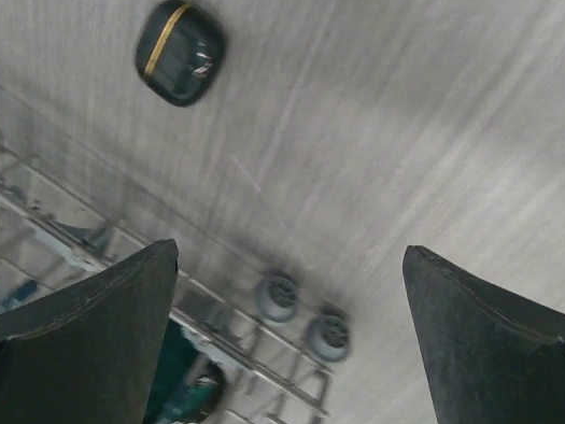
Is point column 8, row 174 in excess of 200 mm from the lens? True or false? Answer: True.
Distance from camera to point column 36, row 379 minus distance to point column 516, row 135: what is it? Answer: Just about -127 mm.
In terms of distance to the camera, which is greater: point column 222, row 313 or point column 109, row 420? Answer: Probably point column 222, row 313.
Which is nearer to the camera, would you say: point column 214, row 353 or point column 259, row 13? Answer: Looks like point column 259, row 13.
